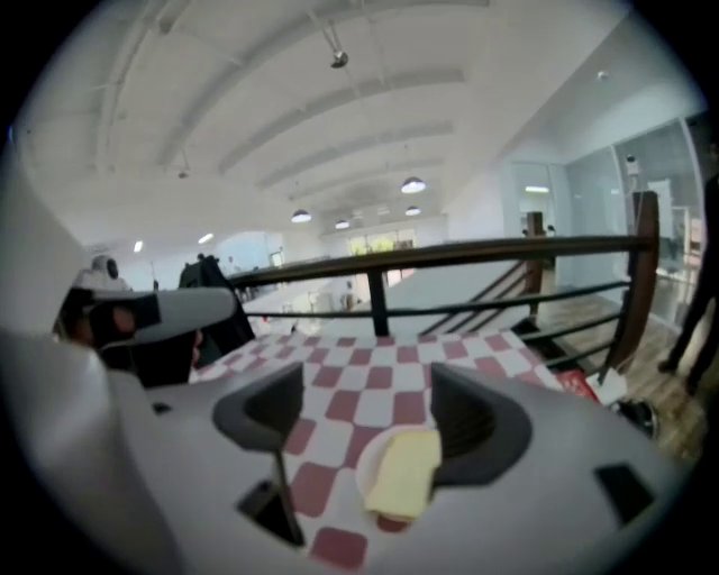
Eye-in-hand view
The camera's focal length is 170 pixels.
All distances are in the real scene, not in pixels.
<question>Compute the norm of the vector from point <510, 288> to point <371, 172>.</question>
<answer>4410 millimetres</answer>
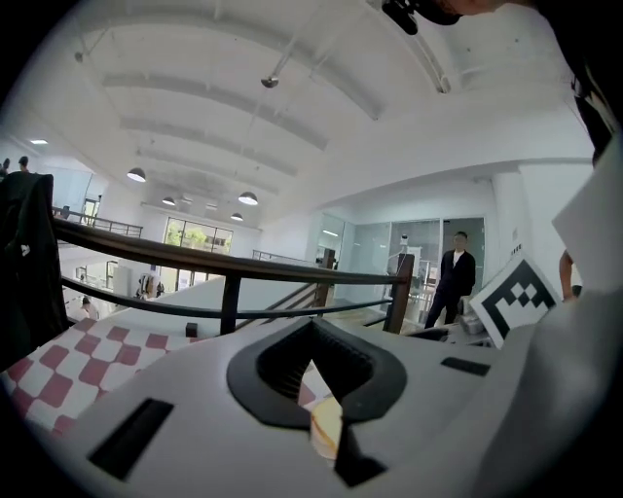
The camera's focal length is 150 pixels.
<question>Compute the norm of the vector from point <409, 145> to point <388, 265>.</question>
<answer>2523 millimetres</answer>
